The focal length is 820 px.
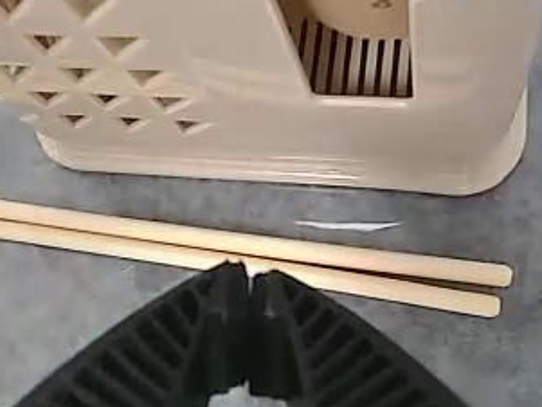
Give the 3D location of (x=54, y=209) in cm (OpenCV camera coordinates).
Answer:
(-6.3, 0.2, 23.9)

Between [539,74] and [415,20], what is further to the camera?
[539,74]

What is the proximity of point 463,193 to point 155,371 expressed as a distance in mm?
131

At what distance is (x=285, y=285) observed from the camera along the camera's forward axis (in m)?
0.129

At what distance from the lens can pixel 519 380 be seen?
0.675ft

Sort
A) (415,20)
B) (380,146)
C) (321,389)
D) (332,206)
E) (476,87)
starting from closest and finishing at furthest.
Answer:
(321,389) → (415,20) → (476,87) → (380,146) → (332,206)

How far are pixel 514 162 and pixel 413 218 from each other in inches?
1.20

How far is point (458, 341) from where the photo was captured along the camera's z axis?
211 mm

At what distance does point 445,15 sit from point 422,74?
24 millimetres

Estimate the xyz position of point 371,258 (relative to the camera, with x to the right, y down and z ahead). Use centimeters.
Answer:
(2.7, 1.4, 21.7)

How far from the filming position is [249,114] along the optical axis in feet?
0.623

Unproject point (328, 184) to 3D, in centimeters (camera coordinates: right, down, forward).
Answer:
(1.6, -0.5, 22.5)

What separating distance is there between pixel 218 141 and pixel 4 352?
8.7 cm

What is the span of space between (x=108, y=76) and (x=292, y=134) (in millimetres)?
48

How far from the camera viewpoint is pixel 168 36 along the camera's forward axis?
0.153m

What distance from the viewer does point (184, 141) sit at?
8.52 inches

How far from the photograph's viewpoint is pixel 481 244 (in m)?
0.216

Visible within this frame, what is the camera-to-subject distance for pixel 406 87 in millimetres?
170

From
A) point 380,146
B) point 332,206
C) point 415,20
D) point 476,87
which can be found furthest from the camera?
point 332,206

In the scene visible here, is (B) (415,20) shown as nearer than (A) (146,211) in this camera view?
Yes

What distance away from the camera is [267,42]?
0.151 meters

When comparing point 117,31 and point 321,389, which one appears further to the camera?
point 117,31

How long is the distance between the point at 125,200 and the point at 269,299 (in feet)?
0.407
